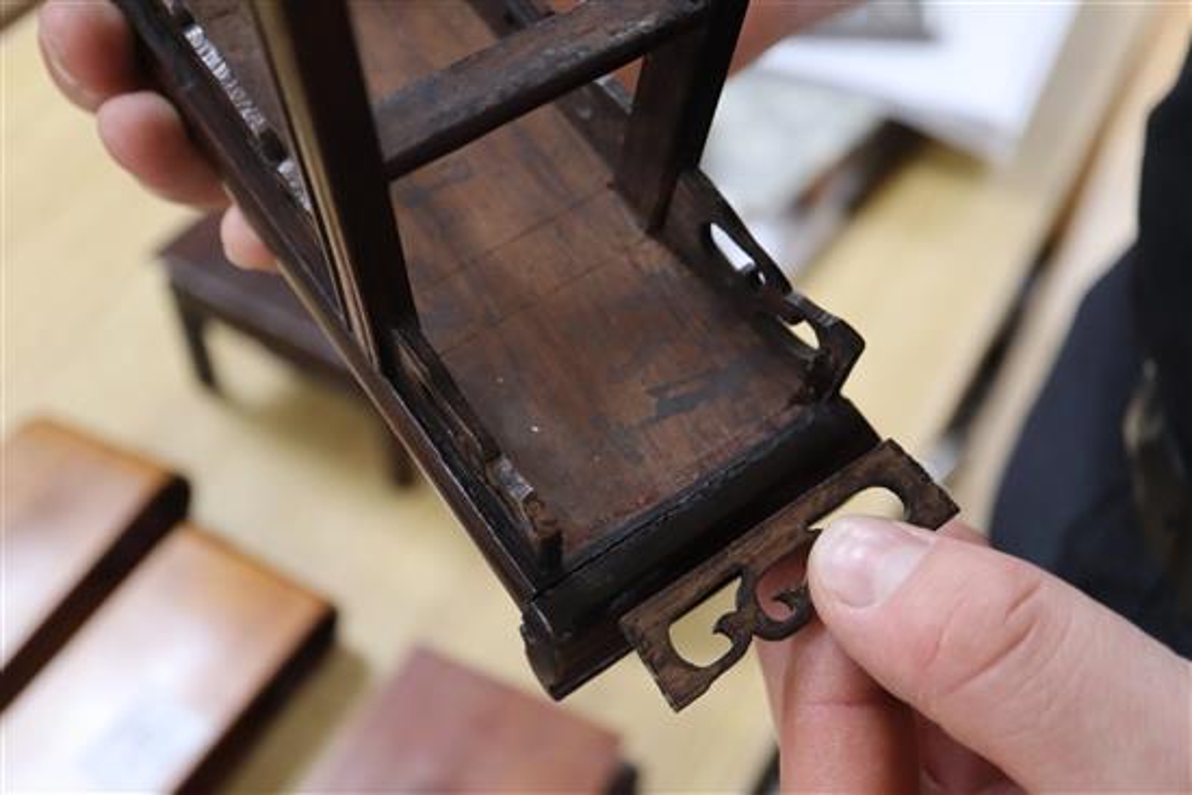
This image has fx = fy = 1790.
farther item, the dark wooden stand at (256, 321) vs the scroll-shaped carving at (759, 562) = The dark wooden stand.
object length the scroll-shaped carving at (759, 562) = 4.8 centimeters.
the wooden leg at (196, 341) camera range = 41.1 centimeters.
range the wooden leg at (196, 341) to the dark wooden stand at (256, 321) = 1.5 centimeters.
